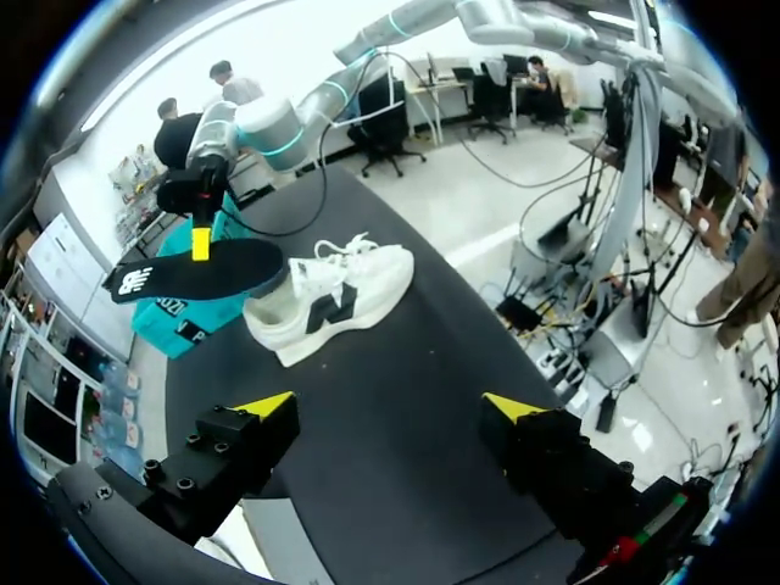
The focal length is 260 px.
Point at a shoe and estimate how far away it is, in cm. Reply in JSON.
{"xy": [347, 289], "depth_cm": 37.6}
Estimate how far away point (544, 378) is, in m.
0.296
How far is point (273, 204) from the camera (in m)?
0.811
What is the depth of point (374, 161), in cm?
257.0
